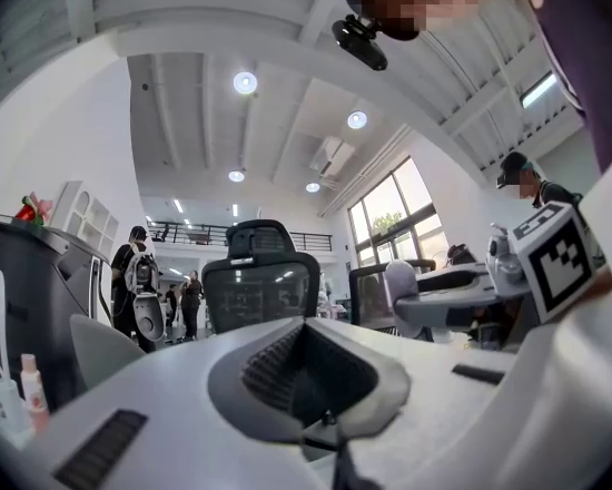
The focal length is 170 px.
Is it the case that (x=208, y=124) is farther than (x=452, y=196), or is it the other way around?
(x=208, y=124)

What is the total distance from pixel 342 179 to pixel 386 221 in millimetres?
2338

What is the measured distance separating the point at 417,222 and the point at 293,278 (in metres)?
4.617

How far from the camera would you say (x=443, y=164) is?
291.1cm

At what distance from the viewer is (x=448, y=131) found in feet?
4.587

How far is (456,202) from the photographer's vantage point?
2741 mm

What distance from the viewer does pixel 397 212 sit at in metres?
4.617

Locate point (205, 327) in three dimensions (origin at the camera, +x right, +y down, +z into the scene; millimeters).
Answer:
(-2898, 2439, 4214)

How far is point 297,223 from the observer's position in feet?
22.108

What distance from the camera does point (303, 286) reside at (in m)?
0.564

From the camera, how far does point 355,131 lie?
444.8 cm

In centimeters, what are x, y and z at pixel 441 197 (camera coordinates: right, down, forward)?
(302.3, -101.9, 306.9)

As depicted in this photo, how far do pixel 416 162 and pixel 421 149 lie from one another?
0.338 meters

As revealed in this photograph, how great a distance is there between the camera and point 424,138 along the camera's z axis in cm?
325.2

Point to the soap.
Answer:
[35, 393]

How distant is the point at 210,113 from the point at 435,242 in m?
7.066

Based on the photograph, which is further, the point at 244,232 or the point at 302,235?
the point at 302,235

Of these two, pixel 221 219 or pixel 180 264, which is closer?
pixel 180 264
